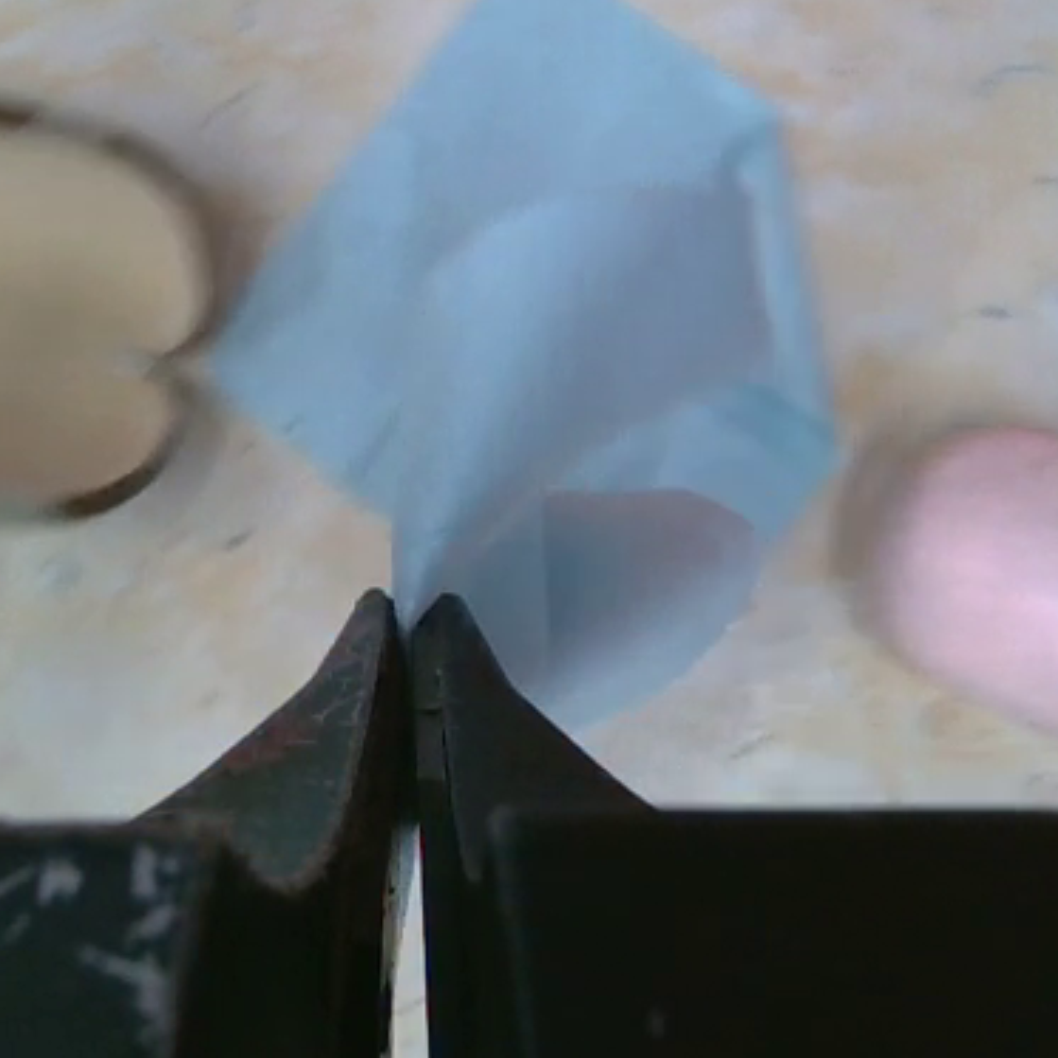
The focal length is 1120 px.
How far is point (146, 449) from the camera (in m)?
0.237
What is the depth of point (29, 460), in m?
0.226
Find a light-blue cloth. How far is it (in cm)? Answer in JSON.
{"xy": [395, 338], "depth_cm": 26.9}
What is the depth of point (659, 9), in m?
0.273
